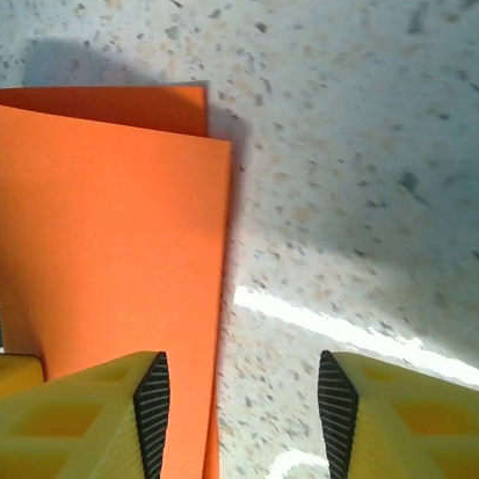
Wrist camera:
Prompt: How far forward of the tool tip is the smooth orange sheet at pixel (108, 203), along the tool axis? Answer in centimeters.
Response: Approximately 5.0 centimeters.

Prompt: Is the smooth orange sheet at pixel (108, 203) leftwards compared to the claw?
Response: Yes

